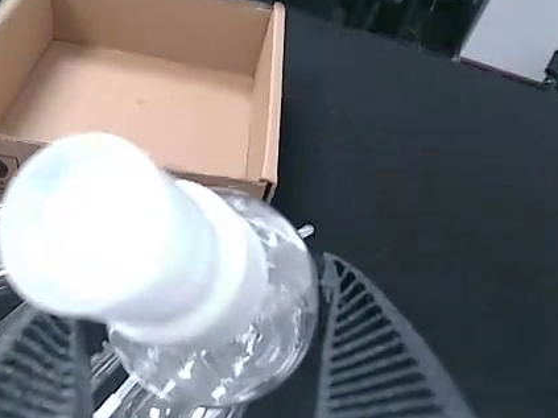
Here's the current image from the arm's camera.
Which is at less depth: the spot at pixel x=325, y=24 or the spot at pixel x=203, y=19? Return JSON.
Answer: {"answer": "spot at pixel x=203, y=19"}
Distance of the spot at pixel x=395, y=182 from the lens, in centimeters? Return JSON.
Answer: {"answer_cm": 33.7}
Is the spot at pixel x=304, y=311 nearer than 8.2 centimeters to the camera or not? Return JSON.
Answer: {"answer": false}
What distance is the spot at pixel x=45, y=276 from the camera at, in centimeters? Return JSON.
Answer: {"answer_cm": 6.9}
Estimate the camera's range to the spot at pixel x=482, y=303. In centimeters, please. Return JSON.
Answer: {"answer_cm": 29.6}
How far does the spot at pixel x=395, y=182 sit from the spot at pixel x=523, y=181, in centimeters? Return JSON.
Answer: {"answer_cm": 8.0}
